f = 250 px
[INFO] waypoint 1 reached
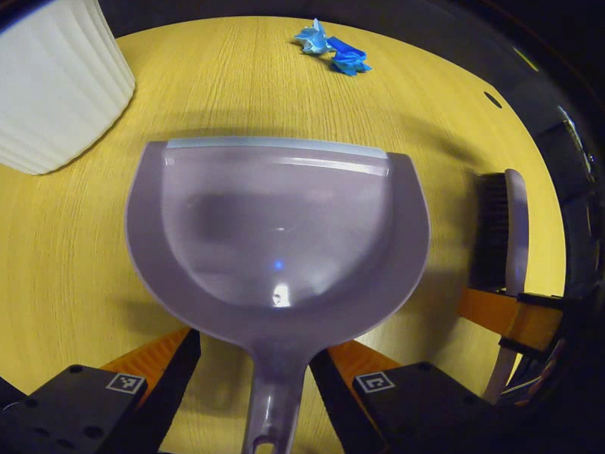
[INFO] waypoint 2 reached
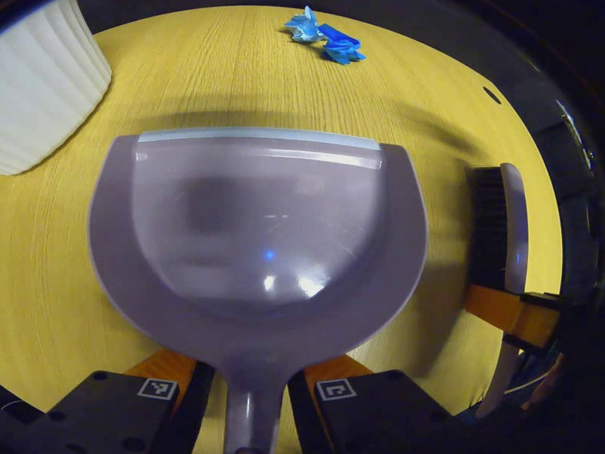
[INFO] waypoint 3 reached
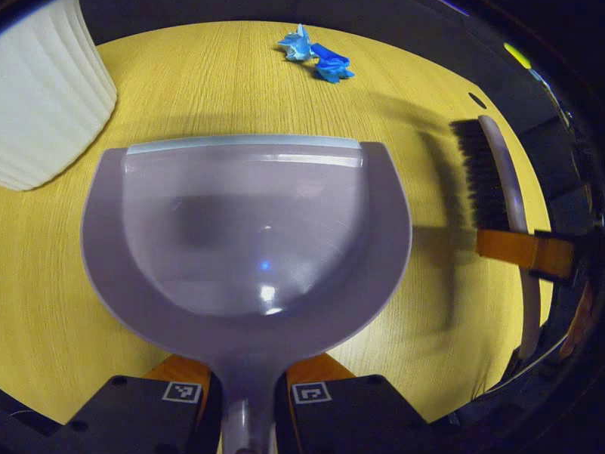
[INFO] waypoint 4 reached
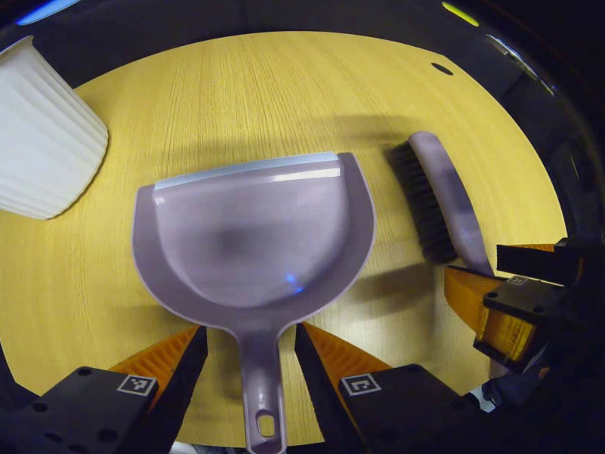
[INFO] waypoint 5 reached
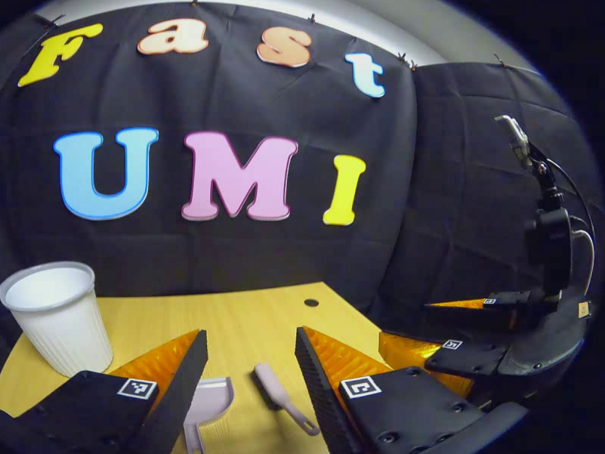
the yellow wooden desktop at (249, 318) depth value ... 0.594 metres.
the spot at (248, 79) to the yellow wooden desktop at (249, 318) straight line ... 0.722 metres.
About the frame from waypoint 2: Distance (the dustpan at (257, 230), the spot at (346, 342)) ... 0.089 metres.
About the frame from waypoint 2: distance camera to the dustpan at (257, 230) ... 0.144 metres.
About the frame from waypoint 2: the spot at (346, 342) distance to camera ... 0.107 metres.
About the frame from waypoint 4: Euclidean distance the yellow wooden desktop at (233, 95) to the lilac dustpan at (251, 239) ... 0.198 metres.
